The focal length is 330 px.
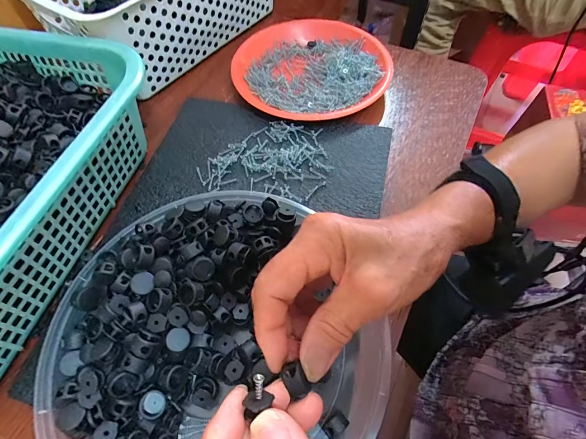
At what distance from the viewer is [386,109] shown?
0.416 meters

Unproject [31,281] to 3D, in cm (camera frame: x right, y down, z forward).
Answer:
(-19.8, 4.7, 25.1)

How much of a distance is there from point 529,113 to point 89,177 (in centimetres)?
70.0

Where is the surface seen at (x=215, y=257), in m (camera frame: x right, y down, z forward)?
(-0.059, 0.029, 0.253)

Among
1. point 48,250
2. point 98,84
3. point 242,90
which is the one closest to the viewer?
point 48,250

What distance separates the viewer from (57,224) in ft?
0.847

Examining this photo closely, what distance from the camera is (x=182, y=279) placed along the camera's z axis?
253 mm

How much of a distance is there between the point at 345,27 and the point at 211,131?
237 millimetres

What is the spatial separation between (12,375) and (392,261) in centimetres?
30.3

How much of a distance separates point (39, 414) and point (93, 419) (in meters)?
0.033

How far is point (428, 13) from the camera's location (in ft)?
2.262

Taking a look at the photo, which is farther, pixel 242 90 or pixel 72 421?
pixel 242 90

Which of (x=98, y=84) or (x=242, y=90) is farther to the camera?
(x=242, y=90)

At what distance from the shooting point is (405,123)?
39.9 cm

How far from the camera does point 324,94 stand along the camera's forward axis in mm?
399

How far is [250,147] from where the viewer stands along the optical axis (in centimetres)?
36.0

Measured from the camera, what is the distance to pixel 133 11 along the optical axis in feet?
1.110

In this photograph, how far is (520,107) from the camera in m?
1.134

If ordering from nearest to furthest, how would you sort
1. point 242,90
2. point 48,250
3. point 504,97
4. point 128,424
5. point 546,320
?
point 128,424
point 48,250
point 546,320
point 242,90
point 504,97

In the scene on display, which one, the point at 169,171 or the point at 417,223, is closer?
the point at 417,223

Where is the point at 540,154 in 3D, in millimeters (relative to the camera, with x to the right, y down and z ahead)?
(197, -52, 263)

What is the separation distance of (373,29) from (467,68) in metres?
1.079

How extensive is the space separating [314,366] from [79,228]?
0.781 ft
